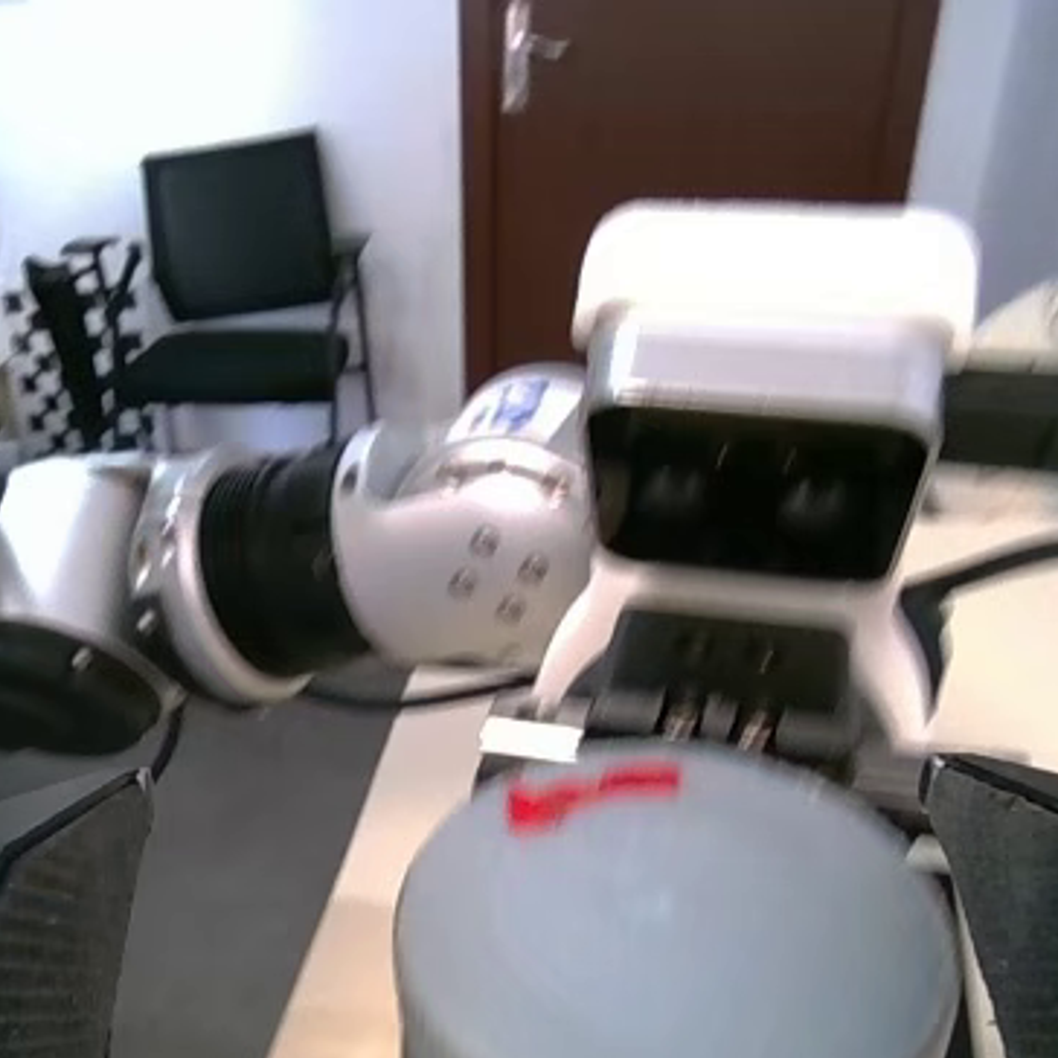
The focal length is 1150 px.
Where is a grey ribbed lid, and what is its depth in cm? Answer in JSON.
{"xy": [678, 995], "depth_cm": 9.1}
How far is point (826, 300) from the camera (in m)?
0.135
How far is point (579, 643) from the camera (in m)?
0.184
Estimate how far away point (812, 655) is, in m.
0.166
